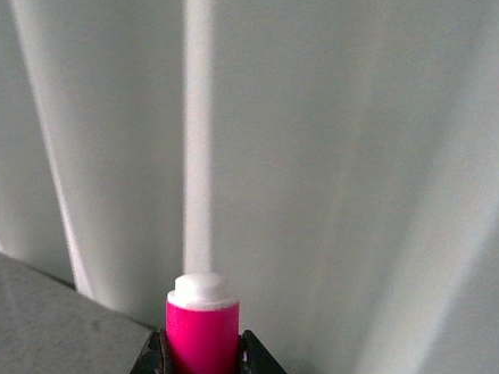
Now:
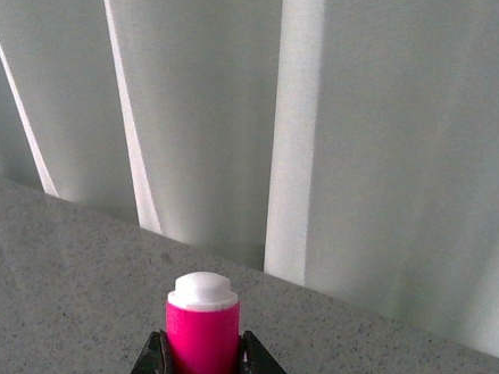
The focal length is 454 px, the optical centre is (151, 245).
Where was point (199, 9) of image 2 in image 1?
[121, 125]
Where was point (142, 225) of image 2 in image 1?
[77, 289]
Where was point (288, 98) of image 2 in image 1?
[186, 222]
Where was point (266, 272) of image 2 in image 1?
hidden
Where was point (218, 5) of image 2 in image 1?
[138, 122]
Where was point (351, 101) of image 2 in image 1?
[237, 229]
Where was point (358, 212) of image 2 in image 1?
[253, 306]
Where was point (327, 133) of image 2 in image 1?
[219, 251]
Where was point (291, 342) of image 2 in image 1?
out of view
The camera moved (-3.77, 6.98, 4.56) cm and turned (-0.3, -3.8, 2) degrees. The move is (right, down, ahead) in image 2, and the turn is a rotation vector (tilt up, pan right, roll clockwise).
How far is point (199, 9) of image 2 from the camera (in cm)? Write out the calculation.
In image 1: (121, 125)
Lens distortion: small
With the camera's turn undone = (121, 125) rotated by (0.3, 3.8, -2) degrees = (147, 123)
Disparity in y = 123 - 9 = 114 px
Pixels from centre = 123 - 245 = -122 px
Depth = (focal length · move down - pixels from centre · move ahead) / disparity = (454 · 6.98 - (-122) · 4.56) / 114 = (3168.92 - (-556.32)) / 114 = 3725.24 / 114 = 32.7 cm
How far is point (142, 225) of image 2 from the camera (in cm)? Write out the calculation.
In image 1: (77, 289)
Lens distortion: small
With the camera's turn undone = (77, 289) rotated by (0.3, 3.8, -2) degrees = (109, 288)
Disparity in y = 288 - 225 = 63 px
Pixels from centre = 288 - 245 = 43 px
Depth = (focal length · move down - pixels from centre · move ahead) / disparity = (454 · 6.98 - 43 · 4.56) / 63 = (3168.92 - 196.08) / 63 = 2972.84 / 63 = 47.2 cm
